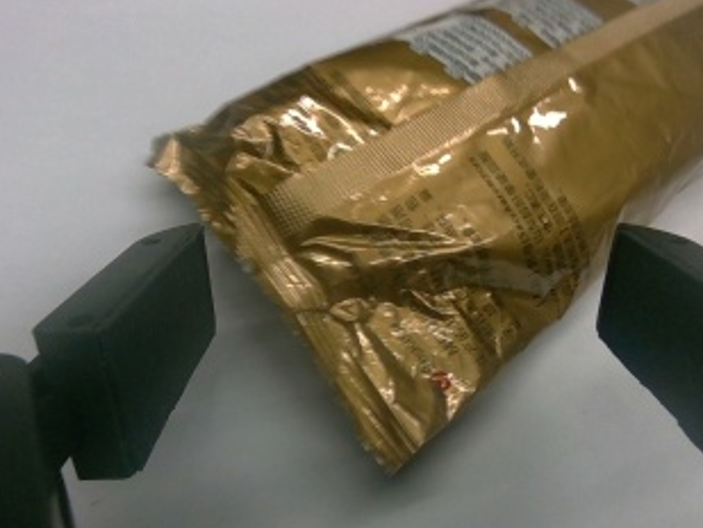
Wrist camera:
Does the spot at pixel (547, 501) or the spot at pixel (26, 53) sit farther from the camera?
Answer: the spot at pixel (26, 53)
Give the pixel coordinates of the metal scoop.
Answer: metal scoop not found
I need to know if the spot at pixel (365, 190) is closer than 6.6 cm to the camera. (yes/no)
Answer: no
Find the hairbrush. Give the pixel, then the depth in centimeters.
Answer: can't see any hairbrush
Is a crinkled gold foil packet visible? (yes/no)
Answer: yes
